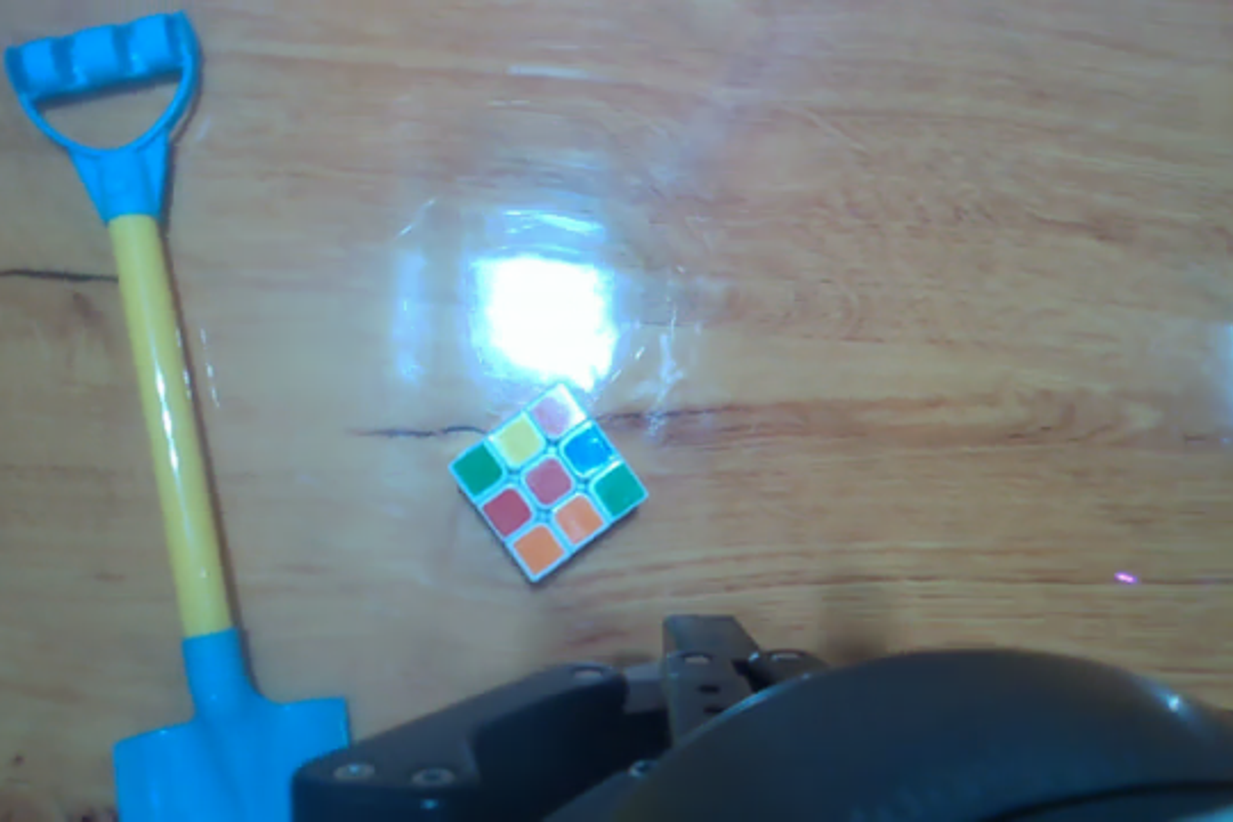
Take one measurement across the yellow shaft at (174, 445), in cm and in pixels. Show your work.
Real span ≈ 17.3 cm
Edges: (132, 214), (209, 632)
Span in pixels = sqrt((209 - 132)^2 + (632 - 214)^2) = 425 px
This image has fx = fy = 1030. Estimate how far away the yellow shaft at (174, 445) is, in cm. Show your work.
Distance from the camera = focal length * real span / span in pixels = 1030 * 17.3 / 425 = 41.9 cm
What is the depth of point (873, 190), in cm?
44.6
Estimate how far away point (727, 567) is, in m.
0.440
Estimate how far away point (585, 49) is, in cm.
45.0
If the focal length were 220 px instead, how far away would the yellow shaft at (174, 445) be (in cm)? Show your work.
Distance from the camera = focal length * real span / span in pixels = 220 * 17.3 / 425 = 9.0 cm
